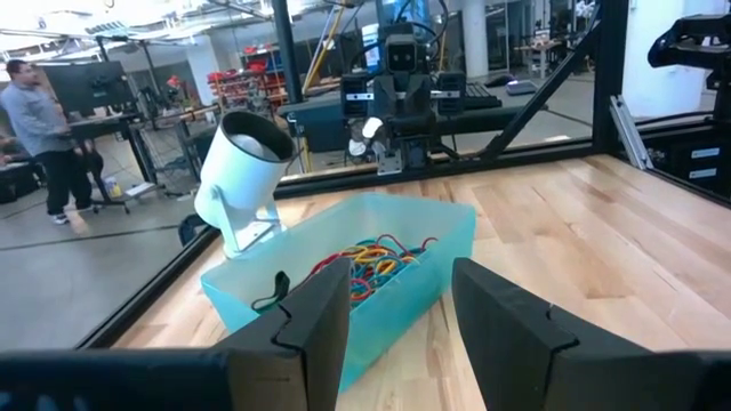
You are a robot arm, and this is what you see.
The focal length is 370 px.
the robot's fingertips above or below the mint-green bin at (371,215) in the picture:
below
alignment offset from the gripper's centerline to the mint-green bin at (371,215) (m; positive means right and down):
[-0.008, 0.123]
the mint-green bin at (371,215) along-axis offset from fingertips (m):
0.373
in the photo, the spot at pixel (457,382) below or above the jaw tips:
below
